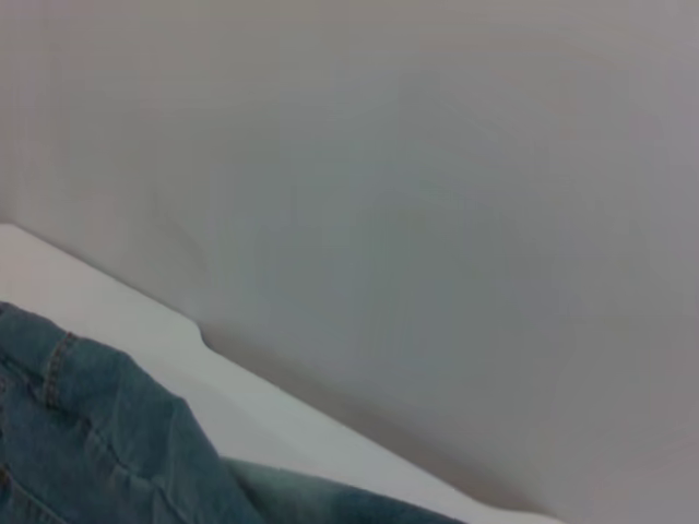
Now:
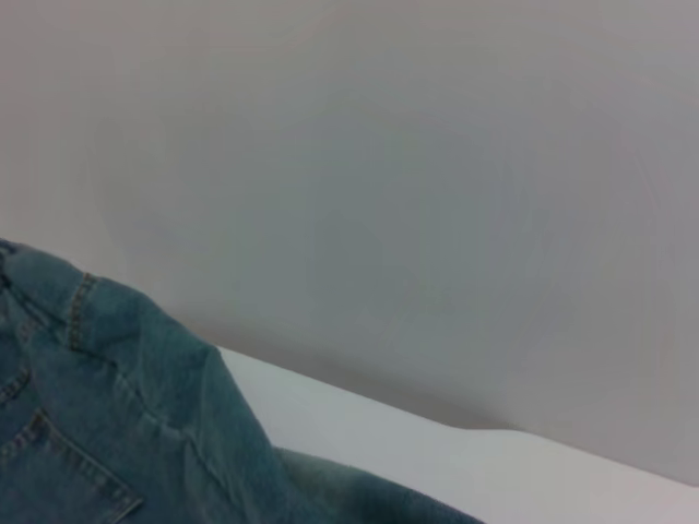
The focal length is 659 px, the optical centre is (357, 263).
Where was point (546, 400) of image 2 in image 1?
[580, 491]
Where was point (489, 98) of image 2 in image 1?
[558, 192]
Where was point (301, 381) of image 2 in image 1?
[333, 427]
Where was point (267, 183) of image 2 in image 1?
[318, 229]
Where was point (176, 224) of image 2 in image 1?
[223, 248]
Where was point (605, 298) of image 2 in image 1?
[655, 409]
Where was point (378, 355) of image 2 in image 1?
[412, 412]
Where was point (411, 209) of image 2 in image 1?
[462, 282]
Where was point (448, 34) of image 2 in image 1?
[522, 121]
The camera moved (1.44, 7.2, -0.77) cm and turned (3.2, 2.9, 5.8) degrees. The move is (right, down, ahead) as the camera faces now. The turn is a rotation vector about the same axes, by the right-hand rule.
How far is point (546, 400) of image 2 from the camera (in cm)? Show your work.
In image 1: (580, 491)
Lens distortion: small
With the camera's turn undone = (580, 491) rotated by (-3.2, -2.9, -5.8) degrees = (571, 506)
Shift in y = 506 − 400 = 106 px
Pixels from centre = 506 − 263 = 243 px
Depth = (focal length × move down − pixels from centre × move ahead) ÷ shift = (659 × 7.2 − 243 × (-0.77)) ÷ 106 = (4744.8 − (-187.11)) ÷ 106 = 4931.91 ÷ 106 = 46.5 cm
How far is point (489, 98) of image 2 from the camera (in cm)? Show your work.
In image 1: (558, 192)
Lens distortion: small
With the camera's turn undone = (558, 192) rotated by (-3.2, -2.9, -5.8) degrees = (515, 212)
Shift in y = 212 − 98 = 114 px
Pixels from centre = 212 − 263 = -51 px
Depth = (focal length × move down − pixels from centre × move ahead) ÷ shift = (659 × 7.2 − (-51) × (-0.77)) ÷ 114 = (4744.8 − 39.27) ÷ 114 = 4705.53 ÷ 114 = 41.3 cm
